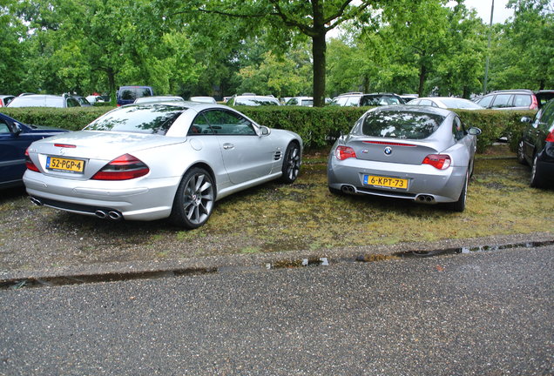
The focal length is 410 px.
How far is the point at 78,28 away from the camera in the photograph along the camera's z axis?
2300 centimetres

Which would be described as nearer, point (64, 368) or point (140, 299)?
point (64, 368)

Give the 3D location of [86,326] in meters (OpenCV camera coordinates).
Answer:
(-1.37, 1.00, 2.99)

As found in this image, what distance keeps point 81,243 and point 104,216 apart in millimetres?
521

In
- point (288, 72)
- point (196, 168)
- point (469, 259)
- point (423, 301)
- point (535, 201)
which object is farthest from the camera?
point (288, 72)

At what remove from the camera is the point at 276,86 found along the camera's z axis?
39688 millimetres

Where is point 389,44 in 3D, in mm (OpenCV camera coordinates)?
(3305, -4198, 12141)

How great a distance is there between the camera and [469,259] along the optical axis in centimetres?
418

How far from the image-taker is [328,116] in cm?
957

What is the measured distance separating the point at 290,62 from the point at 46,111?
31.5 m

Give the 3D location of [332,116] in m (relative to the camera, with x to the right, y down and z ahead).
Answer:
(1.28, -1.67, 9.61)

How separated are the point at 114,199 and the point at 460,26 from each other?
22.5m

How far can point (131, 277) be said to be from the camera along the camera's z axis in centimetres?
379

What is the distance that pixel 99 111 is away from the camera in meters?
9.11

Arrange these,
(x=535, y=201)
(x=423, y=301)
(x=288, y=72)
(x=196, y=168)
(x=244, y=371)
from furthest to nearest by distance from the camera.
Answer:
(x=288, y=72), (x=535, y=201), (x=196, y=168), (x=423, y=301), (x=244, y=371)

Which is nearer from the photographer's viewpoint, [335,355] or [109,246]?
[335,355]

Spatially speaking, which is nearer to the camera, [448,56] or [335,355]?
[335,355]

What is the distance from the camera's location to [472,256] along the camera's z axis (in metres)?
4.28

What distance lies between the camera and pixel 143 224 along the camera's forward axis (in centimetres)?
518

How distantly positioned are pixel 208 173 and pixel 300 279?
6.88 ft

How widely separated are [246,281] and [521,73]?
31.4 meters

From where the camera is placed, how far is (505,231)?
501 centimetres

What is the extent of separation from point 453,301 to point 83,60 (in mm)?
27082
